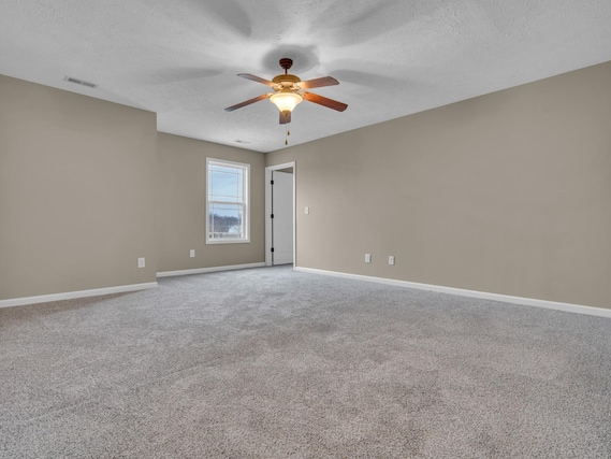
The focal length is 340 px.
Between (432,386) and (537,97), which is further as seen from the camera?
(537,97)

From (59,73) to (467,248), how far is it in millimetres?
5017

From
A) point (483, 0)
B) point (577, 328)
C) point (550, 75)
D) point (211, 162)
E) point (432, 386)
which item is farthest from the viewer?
point (211, 162)

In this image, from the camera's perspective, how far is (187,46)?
2.98m

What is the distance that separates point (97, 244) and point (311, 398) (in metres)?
3.64

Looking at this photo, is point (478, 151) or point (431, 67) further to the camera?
point (478, 151)

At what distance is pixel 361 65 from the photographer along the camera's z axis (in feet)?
11.2

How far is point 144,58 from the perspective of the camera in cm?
318

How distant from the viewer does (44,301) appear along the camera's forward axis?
3.75 m

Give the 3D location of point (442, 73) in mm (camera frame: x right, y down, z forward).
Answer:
(1417, -1614, 3636)

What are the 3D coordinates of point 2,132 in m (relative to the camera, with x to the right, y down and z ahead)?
(-3.19, -1.02, 3.48)

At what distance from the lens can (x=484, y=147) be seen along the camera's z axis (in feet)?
13.9

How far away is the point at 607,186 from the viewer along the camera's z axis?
11.3ft

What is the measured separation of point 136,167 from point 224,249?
2.50 meters

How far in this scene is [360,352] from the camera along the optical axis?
7.94 feet

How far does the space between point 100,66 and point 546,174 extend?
4.73m

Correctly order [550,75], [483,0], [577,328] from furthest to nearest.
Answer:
[550,75] > [577,328] > [483,0]

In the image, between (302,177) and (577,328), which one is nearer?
(577,328)

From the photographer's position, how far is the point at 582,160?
3.56 m

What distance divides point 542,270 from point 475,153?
1.53 metres

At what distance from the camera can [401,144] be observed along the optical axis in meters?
5.07

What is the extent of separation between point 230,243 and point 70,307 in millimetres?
3370

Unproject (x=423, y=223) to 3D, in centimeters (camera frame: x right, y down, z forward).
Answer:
(161, -9, 481)
